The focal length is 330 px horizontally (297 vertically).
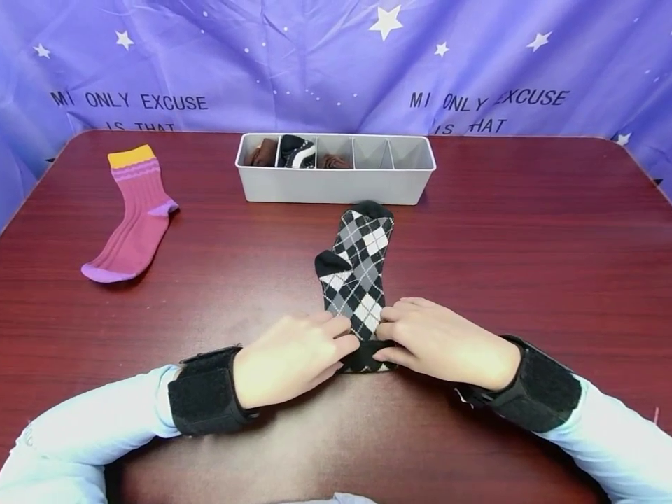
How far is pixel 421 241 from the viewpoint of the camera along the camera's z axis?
482mm

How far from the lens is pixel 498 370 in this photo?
27.3 cm

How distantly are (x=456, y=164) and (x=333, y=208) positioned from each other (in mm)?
258

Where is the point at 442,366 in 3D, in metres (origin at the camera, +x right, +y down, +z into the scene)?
(0.089, 0.108, 0.291)

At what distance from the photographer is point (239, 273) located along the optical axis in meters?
0.43

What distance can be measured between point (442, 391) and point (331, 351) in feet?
0.53

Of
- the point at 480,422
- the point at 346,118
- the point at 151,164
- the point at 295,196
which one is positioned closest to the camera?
the point at 480,422

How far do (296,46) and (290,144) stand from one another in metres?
0.15

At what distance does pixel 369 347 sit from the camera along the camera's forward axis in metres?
0.36

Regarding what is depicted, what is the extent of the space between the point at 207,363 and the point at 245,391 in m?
0.04

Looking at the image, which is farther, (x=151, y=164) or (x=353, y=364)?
(x=151, y=164)

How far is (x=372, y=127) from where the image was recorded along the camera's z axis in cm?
61.6

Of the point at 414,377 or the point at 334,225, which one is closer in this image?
the point at 414,377

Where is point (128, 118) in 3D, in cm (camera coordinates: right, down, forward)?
(-38.0, -27.2, 57.0)

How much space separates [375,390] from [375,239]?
216 millimetres

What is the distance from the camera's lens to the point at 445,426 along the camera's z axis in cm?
34.3

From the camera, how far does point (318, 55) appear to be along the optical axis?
1.579 feet

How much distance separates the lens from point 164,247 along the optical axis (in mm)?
443

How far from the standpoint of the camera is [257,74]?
517 millimetres

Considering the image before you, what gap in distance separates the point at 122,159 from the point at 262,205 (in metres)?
0.26

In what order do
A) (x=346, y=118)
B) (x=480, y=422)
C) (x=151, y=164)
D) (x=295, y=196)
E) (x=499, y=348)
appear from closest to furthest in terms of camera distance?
(x=499, y=348)
(x=480, y=422)
(x=295, y=196)
(x=151, y=164)
(x=346, y=118)

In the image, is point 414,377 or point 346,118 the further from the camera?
point 346,118

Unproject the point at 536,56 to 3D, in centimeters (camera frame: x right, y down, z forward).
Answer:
(29.5, -32.3, 51.8)
